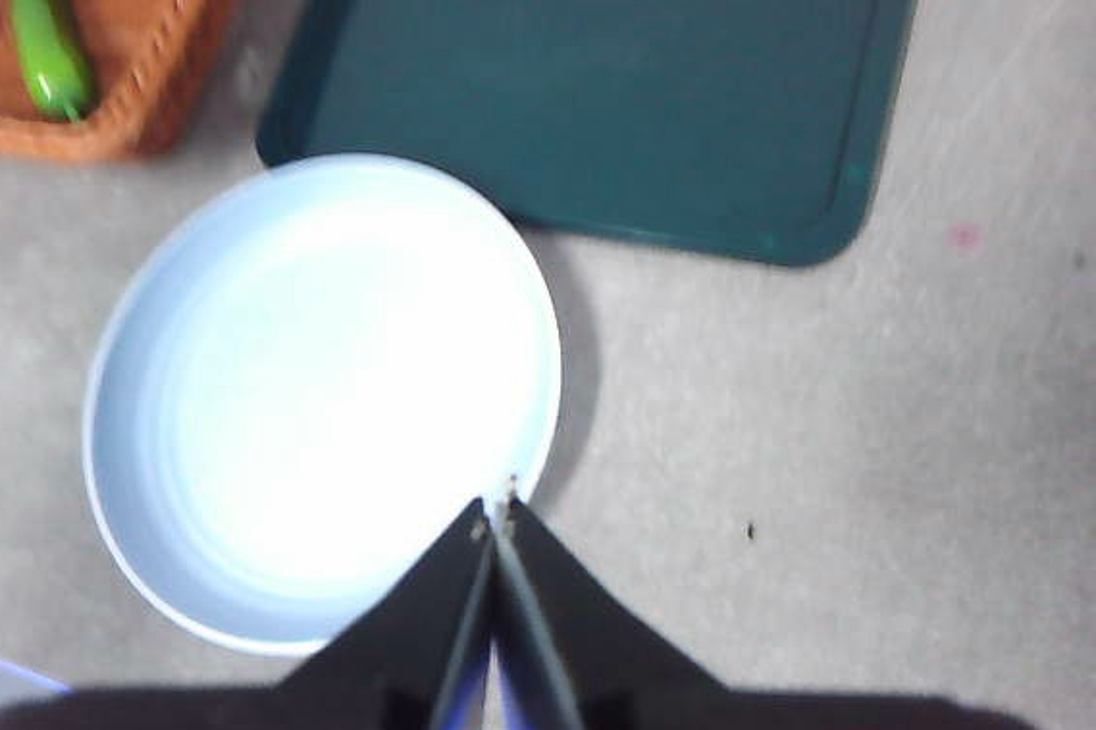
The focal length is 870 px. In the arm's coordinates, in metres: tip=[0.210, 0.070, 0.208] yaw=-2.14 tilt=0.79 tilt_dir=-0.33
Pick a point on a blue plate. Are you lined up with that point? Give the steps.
Blue plate: pixel (124, 372)
Spot straight below the gripper: (625, 650)
Offset right in the picture ~ -0.207 m
Offset up in the picture ~ 0.113 m
Picture right, in the arm's axes = (cos(yaw), sin(yaw)) = (cos(-2.14), sin(-2.14)) = (-0.539, -0.842)
Picture up, in the arm's axes = (-sin(yaw), cos(yaw)) = (0.842, -0.539)
Move = offset right * picture right + offset up * picture up = -0.207 * (-0.539, -0.842) + 0.113 * (0.842, -0.539) = (0.207, 0.113) m
New position = tip + move = (0.210, 0.070) + (0.207, 0.113) = (0.417, 0.183) m
Distance to move = sqrt(0.207**2 + 0.113**2) = 0.236 m
Lined up (within 0.02 m)? 0.236 >= 0.02, so no
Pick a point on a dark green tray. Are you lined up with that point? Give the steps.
Dark green tray: pixel (605, 66)
Spot straight below the gripper: (625, 650)
Offset right in the picture ~ 0.006 m, ignoring height (the point only appears left of the landing spot because of the viewpoint)
Offset up in the picture ~ 0.236 m
Picture right, in the arm's axes = (cos(yaw), sin(yaw)) = (cos(-2.14), sin(-2.14)) = (-0.539, -0.842)
Picture up, in the arm's axes = (-sin(yaw), cos(yaw)) = (0.842, -0.539)
Move = offset right * picture right + offset up * picture up = 0.006 * (-0.539, -0.842) + 0.236 * (0.842, -0.539) = (0.195, -0.132) m
New position = tip + move = (0.210, 0.070) + (0.195, -0.132) = (0.405, -0.062) m
Distance to move = sqrt(0.195**2 + (-0.132)**2) = 0.235 m
Lined up (within 0.02 m)? 0.235 >= 0.02, so no
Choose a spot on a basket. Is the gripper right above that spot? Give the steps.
Basket: pixel (151, 95)
Spot straight below the gripper: (625, 650)
Offset right in the picture ~ -0.183 m
Offset up in the picture ~ 0.220 m
Picture right, in the arm's axes = (cos(yaw), sin(yaw)) = (cos(-2.14), sin(-2.14)) = (-0.539, -0.842)
Picture up, in the arm's axes = (-sin(yaw), cos(yaw)) = (0.842, -0.539)
Move = offset right * picture right + offset up * picture up = -0.183 * (-0.539, -0.842) + 0.220 * (0.842, -0.539) = (0.284, 0.036) m
New position = tip + move = (0.210, 0.070) + (0.284, 0.036) = (0.494, 0.106) m
Distance to move = sqrt(0.284**2 + 0.036**2) = 0.286 m
Lined up (within 0.02 m)? 0.286 >= 0.02, so no
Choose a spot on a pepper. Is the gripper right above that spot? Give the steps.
Pepper: pixel (45, 8)
Spot straight below the gripper: (625, 650)
Offset right in the picture ~ -0.265 m
Offset up in the picture ~ 0.299 m
Picture right, in the arm's axes = (cos(yaw), sin(yaw)) = (cos(-2.14), sin(-2.14)) = (-0.539, -0.842)
Picture up, in the arm's axes = (-sin(yaw), cos(yaw)) = (0.842, -0.539)
Move = offset right * picture right + offset up * picture up = -0.265 * (-0.539, -0.842) + 0.299 * (0.842, -0.539) = (0.395, 0.062) m
New position = tip + move = (0.210, 0.070) + (0.395, 0.062) = (0.605, 0.132) m
Distance to move = sqrt(0.395**2 + 0.062**2) = 0.400 m
Lined up (within 0.02 m)? 0.400 >= 0.02, so no
